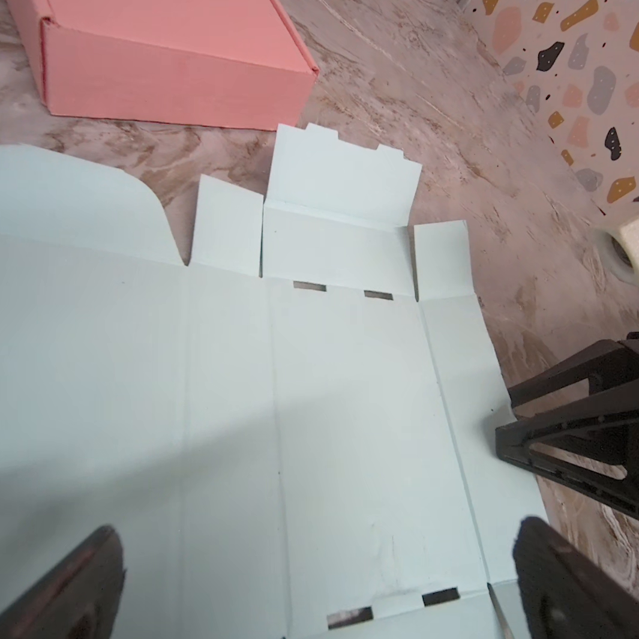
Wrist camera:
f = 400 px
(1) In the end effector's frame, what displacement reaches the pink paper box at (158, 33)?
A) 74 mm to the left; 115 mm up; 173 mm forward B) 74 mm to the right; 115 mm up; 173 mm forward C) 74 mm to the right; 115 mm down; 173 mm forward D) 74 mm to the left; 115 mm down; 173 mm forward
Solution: A
